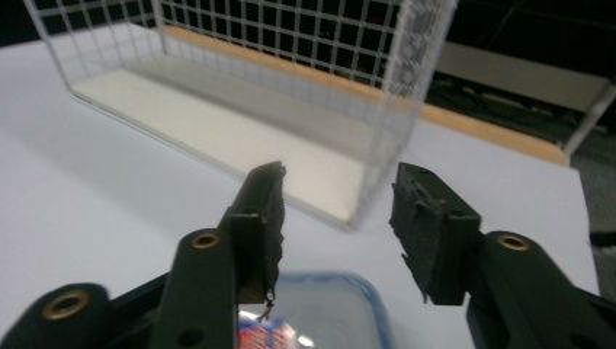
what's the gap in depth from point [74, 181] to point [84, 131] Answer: 2.4 in
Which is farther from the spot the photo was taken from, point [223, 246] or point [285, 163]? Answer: Point [285, 163]
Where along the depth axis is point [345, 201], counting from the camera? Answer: 10.8 in
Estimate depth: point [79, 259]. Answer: 8.9 in
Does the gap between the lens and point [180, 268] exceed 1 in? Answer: Yes
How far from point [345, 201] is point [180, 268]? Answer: 8.7 in
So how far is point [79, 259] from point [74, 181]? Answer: 3.7 in
